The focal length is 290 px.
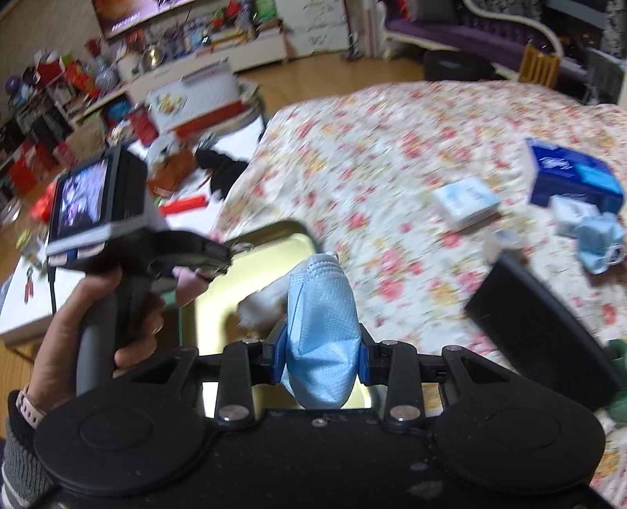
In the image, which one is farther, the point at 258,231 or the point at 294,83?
the point at 294,83

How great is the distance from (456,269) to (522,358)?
0.362 ft

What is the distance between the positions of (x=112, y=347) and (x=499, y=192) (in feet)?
1.388

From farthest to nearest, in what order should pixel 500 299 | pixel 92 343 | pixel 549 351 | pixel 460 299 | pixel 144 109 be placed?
1. pixel 144 109
2. pixel 460 299
3. pixel 500 299
4. pixel 549 351
5. pixel 92 343

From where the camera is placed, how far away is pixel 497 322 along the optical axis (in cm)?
20.6

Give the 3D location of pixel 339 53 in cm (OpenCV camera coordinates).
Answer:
(15.5, -173.2, 202.7)

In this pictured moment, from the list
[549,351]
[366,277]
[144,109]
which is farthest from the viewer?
[144,109]

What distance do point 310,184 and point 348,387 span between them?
35.2 centimetres

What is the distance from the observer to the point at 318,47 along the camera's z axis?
2077mm

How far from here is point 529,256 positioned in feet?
0.831

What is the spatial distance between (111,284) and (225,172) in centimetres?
45.2

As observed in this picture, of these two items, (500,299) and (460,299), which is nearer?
(500,299)

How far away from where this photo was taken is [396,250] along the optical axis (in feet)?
0.977

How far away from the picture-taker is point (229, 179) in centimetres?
53.1

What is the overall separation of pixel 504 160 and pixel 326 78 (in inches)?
68.77

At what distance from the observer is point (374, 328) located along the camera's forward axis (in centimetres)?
27.4

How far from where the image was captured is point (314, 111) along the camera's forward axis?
53.5 cm

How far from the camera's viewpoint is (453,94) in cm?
51.6

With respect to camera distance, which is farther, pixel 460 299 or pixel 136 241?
pixel 460 299

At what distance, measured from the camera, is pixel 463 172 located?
0.343 meters

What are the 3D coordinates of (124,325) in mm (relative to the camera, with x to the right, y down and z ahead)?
(-131, 45, 159)

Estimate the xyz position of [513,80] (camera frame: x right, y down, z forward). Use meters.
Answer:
(0.909, -0.841, 0.966)

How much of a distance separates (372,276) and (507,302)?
0.138 metres
